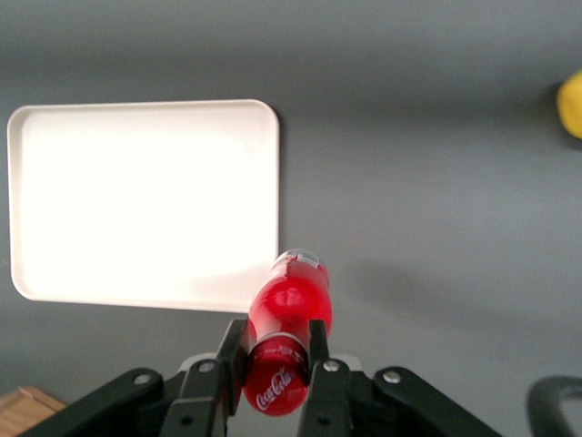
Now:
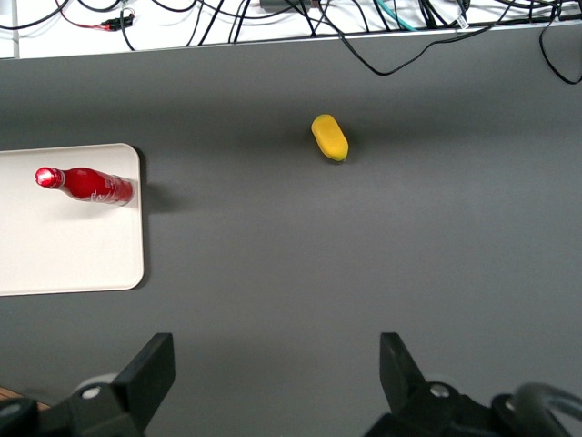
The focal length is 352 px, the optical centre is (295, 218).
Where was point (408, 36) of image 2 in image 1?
out of view
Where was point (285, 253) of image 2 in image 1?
[491, 281]
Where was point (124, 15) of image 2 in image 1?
out of view
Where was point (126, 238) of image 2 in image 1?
[253, 240]
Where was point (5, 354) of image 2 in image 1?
[89, 377]
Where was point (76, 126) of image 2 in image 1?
[187, 71]
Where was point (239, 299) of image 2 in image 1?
[413, 342]
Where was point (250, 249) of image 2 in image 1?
[436, 271]
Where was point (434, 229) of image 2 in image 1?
out of view
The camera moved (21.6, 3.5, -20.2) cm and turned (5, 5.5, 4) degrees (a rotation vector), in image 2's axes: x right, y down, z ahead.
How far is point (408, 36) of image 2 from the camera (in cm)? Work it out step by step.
Same point in image 1: out of view, so can't triangulate
Depth by eye ~ 64.0 cm
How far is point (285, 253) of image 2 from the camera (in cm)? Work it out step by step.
Same point in image 1: (491, 281)
Lens distortion: small
With the camera's turn undone = (491, 281) rotated by (-5, -5.5, -4) degrees = (457, 297)
Disparity in x = 457 - 285 = 172 px
Pixels from centre = 457 - 295 = 162 px
Depth = (focal length * move right - pixels from centre * move ahead) / disparity = (352 * 21.6 - 162 * (-20.2)) / 172 = (7603.2 - (-3272.4)) / 172 = 10875.6 / 172 = 63.2 cm
